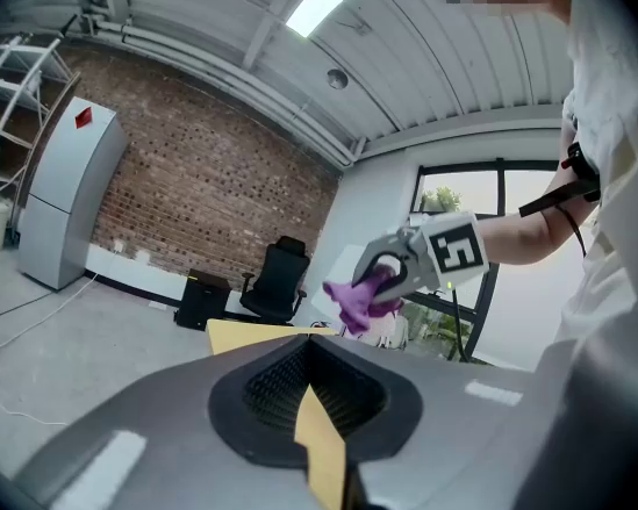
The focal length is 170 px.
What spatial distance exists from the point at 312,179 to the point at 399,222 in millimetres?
1304

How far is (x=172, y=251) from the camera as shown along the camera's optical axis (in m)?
1.483

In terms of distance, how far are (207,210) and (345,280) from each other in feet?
6.061

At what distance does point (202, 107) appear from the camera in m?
1.330

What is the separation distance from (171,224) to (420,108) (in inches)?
113.84

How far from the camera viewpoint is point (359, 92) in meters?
1.469

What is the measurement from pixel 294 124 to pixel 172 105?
56.59 inches

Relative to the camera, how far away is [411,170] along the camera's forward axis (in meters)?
1.821

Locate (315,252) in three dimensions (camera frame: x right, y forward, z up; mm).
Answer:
(-50, 2529, 33)

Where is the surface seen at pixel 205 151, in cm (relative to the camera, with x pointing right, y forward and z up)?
(-120.5, 148.1, 110.9)

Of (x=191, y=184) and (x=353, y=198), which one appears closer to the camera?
(x=191, y=184)

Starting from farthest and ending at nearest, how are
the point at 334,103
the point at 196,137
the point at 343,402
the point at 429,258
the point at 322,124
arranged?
the point at 322,124 → the point at 334,103 → the point at 196,137 → the point at 429,258 → the point at 343,402

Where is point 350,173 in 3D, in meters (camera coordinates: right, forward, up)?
(0.490, 2.509, 1.234)

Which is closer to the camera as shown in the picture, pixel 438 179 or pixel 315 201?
pixel 438 179

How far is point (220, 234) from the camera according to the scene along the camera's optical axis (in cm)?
175.8

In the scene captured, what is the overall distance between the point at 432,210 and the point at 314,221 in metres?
1.504

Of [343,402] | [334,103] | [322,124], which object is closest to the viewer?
[343,402]

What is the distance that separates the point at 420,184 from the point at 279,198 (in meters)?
1.719

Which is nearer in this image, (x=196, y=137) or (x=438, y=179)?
(x=196, y=137)

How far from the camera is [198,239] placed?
1.625 metres

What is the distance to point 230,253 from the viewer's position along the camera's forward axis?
1864mm

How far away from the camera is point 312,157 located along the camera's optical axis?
226.1cm

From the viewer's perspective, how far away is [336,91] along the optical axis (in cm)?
153.7
